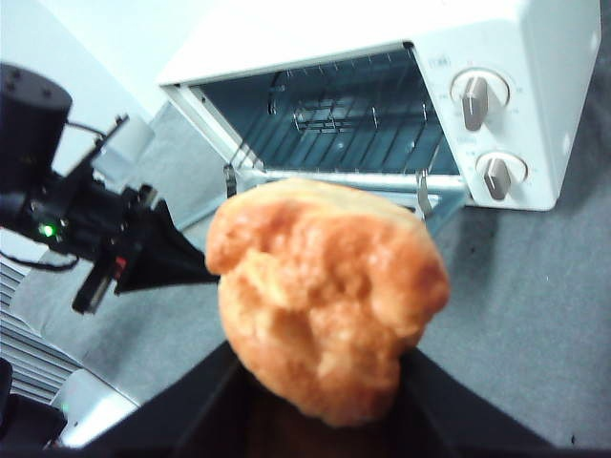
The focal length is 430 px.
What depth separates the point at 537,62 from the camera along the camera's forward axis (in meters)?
0.255

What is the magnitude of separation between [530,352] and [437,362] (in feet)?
0.224

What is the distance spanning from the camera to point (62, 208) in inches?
13.14

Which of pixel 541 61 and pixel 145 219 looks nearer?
pixel 541 61

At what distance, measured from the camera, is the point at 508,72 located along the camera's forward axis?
0.258 metres

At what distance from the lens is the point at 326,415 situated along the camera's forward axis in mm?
81

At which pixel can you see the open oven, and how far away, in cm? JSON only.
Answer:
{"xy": [535, 56], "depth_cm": 25.3}

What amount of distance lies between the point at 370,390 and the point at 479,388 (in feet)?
0.922

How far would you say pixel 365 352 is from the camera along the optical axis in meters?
0.080

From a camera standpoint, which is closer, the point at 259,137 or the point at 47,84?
the point at 47,84

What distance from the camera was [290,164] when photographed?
1.803 ft

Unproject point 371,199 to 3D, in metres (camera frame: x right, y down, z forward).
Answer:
(0.014, -0.007, 0.100)

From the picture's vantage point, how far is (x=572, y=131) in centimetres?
35.6

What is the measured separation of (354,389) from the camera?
7.9 cm

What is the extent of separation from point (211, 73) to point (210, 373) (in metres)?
0.359

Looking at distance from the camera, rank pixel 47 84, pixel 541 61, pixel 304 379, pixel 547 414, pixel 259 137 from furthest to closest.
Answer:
1. pixel 259 137
2. pixel 47 84
3. pixel 547 414
4. pixel 541 61
5. pixel 304 379

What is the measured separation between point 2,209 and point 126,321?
291mm

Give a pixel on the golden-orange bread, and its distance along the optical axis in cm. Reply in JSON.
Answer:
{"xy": [326, 286], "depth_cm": 8.1}

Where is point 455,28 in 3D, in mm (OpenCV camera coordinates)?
(83, -116, 251)
